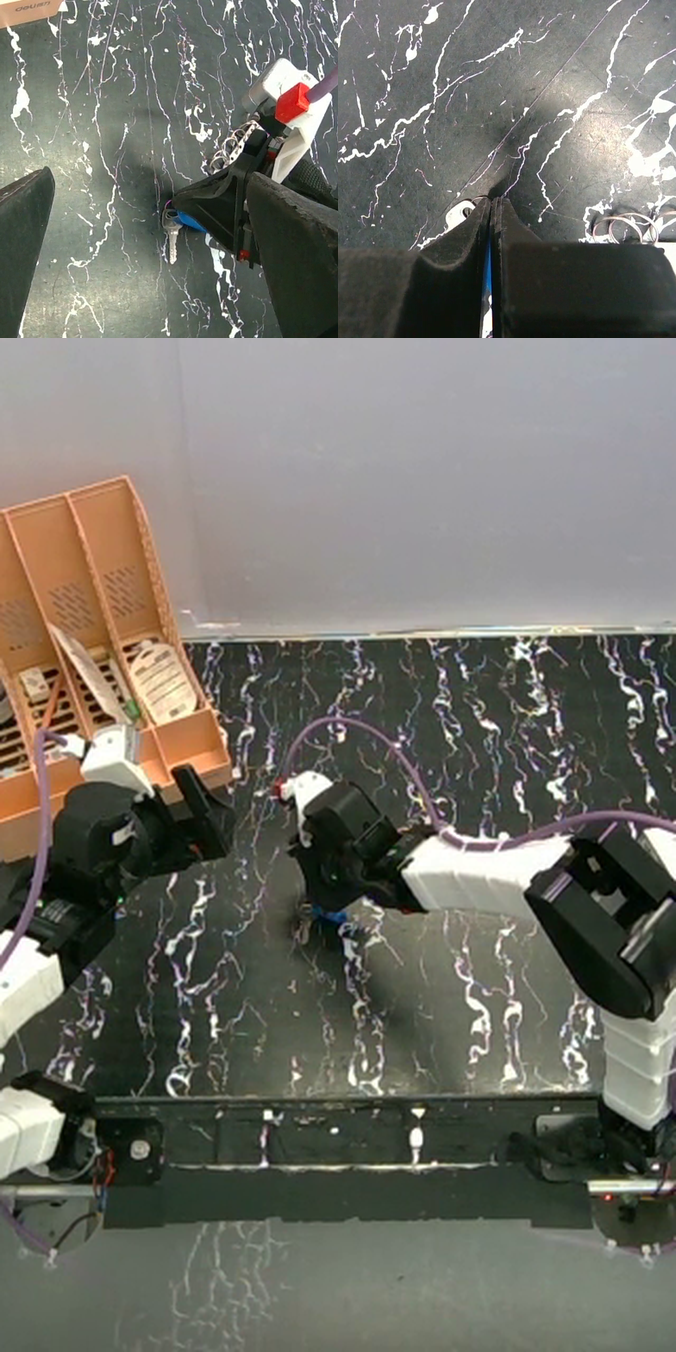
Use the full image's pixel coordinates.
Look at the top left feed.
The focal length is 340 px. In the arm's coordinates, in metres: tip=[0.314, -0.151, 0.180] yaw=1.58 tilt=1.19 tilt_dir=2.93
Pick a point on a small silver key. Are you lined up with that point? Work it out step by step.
Small silver key: pixel (173, 246)
Going straight down, the gripper lands at: (57, 200)
Offset right in the picture ≈ 0.117 m
Offset up in the picture ≈ -0.040 m
Picture right, in the arm's axes = (cos(yaw), sin(yaw)) = (cos(1.58), sin(1.58)) = (-0.009, 1.000)
Picture up, in the arm's axes = (-sin(yaw), cos(yaw)) = (-1.000, -0.009)
Move = offset right · picture right + offset up · picture up = 0.117 · (-0.009, 1.000) + (-0.040) · (-1.000, -0.009) = (0.039, 0.117) m
Goal = tip + move = (0.314, -0.151) + (0.039, 0.117) = (0.353, -0.034) m
Length of the move = √(0.039² + 0.117²) = 0.123 m
Lined up (within 0.02 m)? 0.123 ≥ 0.02, so no
